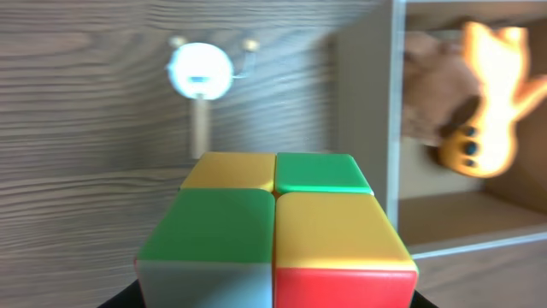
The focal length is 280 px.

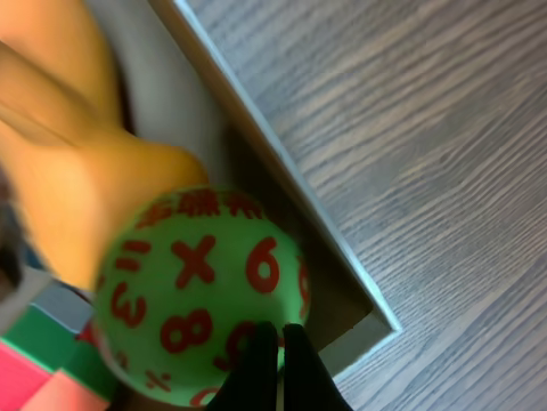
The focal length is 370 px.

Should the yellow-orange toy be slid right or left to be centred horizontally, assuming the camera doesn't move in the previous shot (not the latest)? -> Left.
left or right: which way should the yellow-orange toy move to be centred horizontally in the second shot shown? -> Right.
